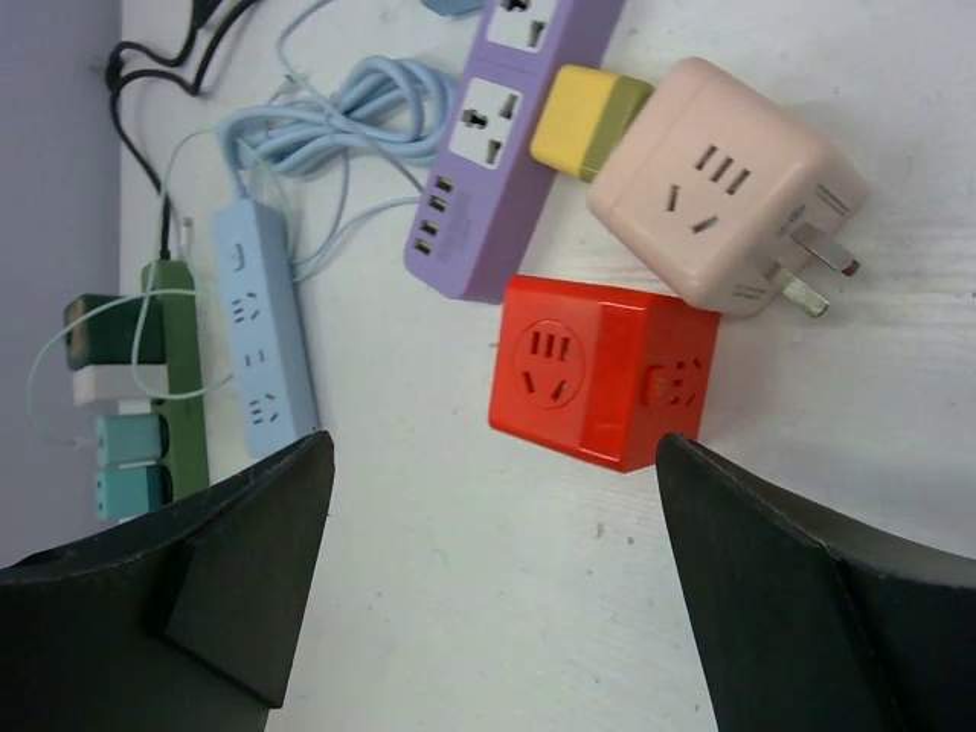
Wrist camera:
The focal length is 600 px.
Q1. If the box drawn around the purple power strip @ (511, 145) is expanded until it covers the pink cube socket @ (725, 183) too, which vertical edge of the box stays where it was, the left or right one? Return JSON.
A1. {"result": "left"}

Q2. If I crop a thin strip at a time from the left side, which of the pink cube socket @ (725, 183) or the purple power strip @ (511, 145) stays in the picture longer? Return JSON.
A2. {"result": "the pink cube socket"}

